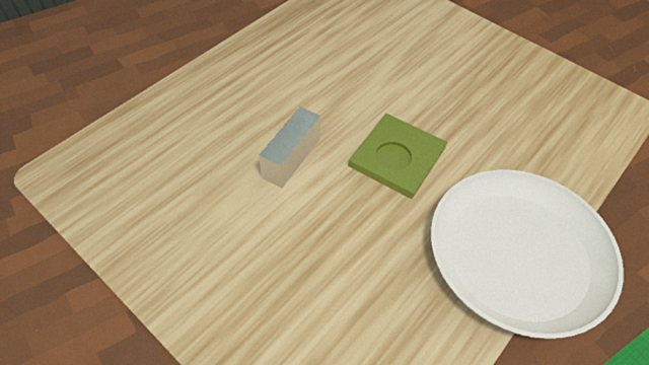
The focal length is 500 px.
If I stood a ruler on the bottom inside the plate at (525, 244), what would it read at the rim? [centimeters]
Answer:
1.5 cm
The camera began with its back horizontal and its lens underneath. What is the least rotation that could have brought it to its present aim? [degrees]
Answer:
35 degrees
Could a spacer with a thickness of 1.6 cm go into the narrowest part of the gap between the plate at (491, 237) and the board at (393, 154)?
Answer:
Yes
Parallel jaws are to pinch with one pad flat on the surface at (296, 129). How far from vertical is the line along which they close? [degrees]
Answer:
0 degrees
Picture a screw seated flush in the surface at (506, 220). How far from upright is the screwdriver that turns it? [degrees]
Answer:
0 degrees
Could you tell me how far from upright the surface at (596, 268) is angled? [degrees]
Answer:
54 degrees
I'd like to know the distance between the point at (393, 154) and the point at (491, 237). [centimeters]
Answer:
11.3 cm
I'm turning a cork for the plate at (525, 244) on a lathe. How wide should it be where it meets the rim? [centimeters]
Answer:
14.1 cm
